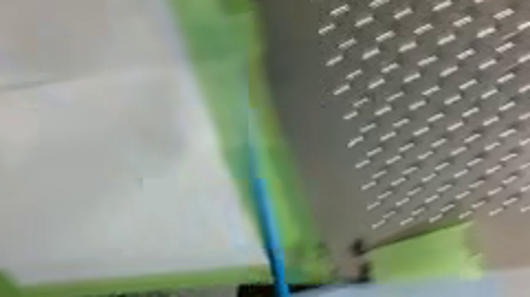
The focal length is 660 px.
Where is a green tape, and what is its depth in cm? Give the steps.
Location: (429, 256)
Edge pixels: (368, 255), (469, 251)
Apparent size = sqrt((469 - 368)^2 + (255 - 251)^2) = 101 px
Physical size: about 7.4 cm
Distance from the camera = focal length * physical size / apparent size = 660 * 7.4 / 101 = 48.4 cm
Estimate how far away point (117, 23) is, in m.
0.366
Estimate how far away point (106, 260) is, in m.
0.545
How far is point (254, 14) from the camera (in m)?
0.351
